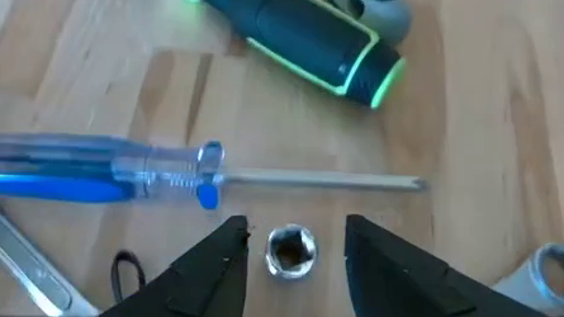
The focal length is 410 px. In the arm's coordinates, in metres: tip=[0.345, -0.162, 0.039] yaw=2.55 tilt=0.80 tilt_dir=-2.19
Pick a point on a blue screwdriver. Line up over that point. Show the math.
Blue screwdriver: pixel (79, 168)
Going straight down, the gripper lands at: (290, 265)
Error right in the picture ≈ -0.074 m
Error up in the picture ≈ 0.030 m
Picture right, in the arm's axes = (cos(yaw), sin(yaw)) = (cos(2.55), sin(2.55)) = (-0.830, 0.558)
Picture up, in the arm's axes = (-sin(yaw), cos(yaw)) = (-0.558, -0.830)
Move = error right × picture right + error up × picture up = -0.074 × (-0.830, 0.558) + 0.030 × (-0.558, -0.830) = (0.045, -0.066) m
New position = tip + move = (0.345, -0.162) + (0.045, -0.066) = (0.390, -0.228) m
Distance to move = √(0.045² + (-0.066)²) = 0.080 m
Lined up to begin with (within 0.02 m)? 0.080 ≥ 0.02, so no
